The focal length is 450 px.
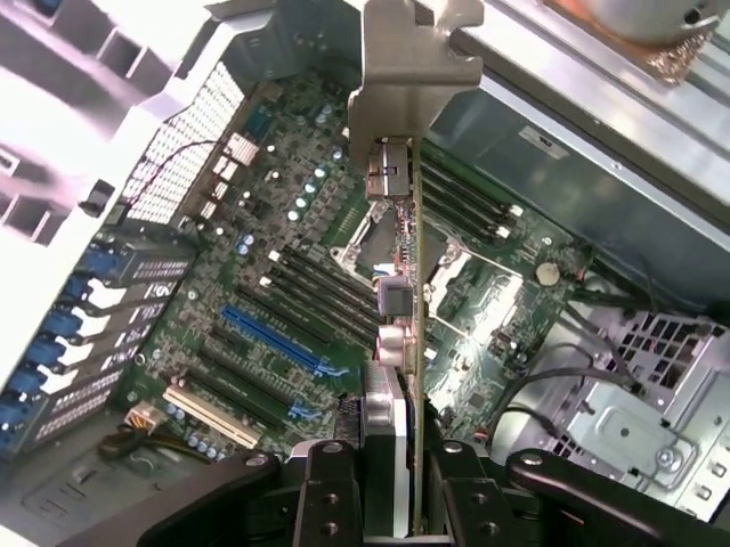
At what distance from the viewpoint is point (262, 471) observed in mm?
98

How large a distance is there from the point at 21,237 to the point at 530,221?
408 mm

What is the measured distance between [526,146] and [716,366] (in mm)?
202

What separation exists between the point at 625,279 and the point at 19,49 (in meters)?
0.499

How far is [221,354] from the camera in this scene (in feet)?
1.231

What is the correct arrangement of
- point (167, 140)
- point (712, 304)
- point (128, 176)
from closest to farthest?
point (128, 176)
point (167, 140)
point (712, 304)

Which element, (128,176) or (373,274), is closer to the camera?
(128,176)

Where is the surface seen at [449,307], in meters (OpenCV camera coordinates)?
(0.072, 0.024, 0.376)

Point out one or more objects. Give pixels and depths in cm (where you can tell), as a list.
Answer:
- motherboard (274, 263): 37.0 cm
- gpu (400, 341)

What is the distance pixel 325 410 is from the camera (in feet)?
1.236

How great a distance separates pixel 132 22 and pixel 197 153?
17.2cm

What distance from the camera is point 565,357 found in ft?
1.273

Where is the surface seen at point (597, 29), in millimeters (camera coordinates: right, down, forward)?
(204, -219, 389)

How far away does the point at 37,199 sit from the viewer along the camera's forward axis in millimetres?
359

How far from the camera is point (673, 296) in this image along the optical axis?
0.368 meters

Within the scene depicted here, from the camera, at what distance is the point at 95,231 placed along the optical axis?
0.222 m

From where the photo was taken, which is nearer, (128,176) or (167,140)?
(128,176)

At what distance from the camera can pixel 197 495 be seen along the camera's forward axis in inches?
3.45
